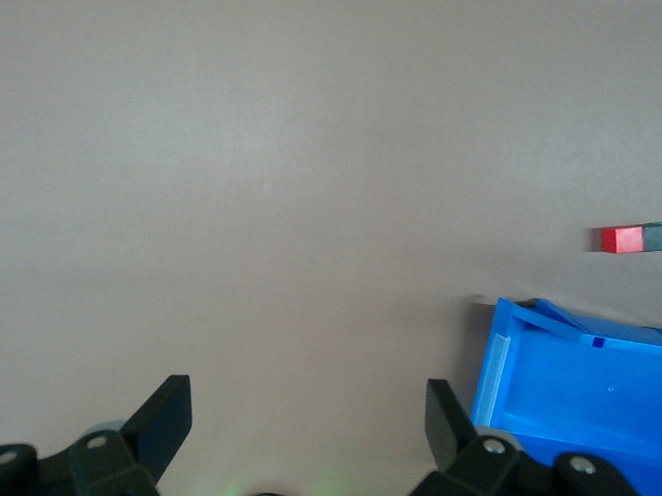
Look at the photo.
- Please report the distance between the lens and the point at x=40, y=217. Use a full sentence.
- From the viewpoint of this photo, the point at x=40, y=217 is 25 inches away.
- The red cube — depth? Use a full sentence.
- The distance between the camera and the red cube comes out to 21 inches.
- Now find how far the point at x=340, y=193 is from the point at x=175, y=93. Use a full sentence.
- Between the point at x=175, y=93 and the point at x=340, y=193, the distance is 11 inches.
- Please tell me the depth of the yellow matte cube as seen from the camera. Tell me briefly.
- I don't see a yellow matte cube.
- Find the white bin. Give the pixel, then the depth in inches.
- I can't find the white bin in this picture.
